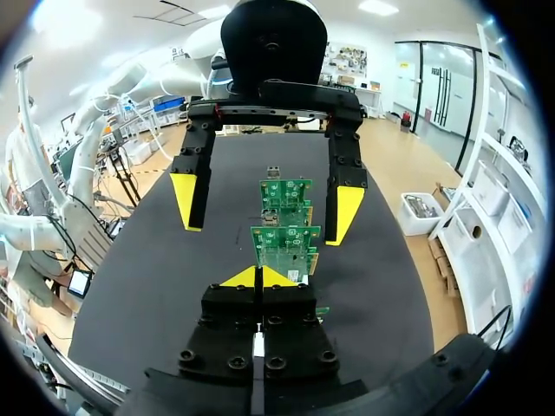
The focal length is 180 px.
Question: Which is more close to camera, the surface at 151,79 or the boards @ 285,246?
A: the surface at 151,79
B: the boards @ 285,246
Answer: B: the boards @ 285,246

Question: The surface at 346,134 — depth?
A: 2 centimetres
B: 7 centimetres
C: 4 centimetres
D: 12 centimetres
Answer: D: 12 centimetres

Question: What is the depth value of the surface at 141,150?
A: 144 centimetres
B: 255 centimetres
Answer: B: 255 centimetres

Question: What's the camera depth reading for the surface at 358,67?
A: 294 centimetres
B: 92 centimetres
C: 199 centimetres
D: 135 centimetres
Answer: A: 294 centimetres

